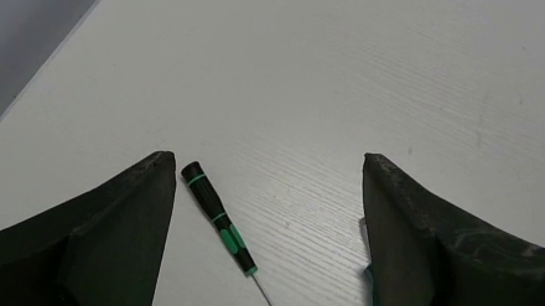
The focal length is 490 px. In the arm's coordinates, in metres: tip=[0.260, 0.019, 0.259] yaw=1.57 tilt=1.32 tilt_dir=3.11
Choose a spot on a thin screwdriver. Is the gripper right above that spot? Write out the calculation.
Thin screwdriver: pixel (222, 231)
Going straight down, the gripper lands at: (246, 266)
Gap right in the picture: about -0.019 m
Gap up in the picture: about 0.026 m
Picture right, in the arm's axes = (cos(yaw), sin(yaw)) = (cos(1.57), sin(1.57)) = (0.001, 1.000)
Picture up, in the arm's axes = (-sin(yaw), cos(yaw)) = (-1.000, 0.001)
Move = gap right * picture right + gap up * picture up = -0.019 * (0.001, 1.000) + 0.026 * (-1.000, 0.001) = (-0.026, -0.019) m
Target = tip + move = (0.260, 0.019) + (-0.026, -0.019) = (0.234, 0.000) m
Distance to move = sqrt((-0.026)^2 + (-0.019)^2) = 0.032 m
Lined up (within 0.02 m)? 0.032 >= 0.02, so no
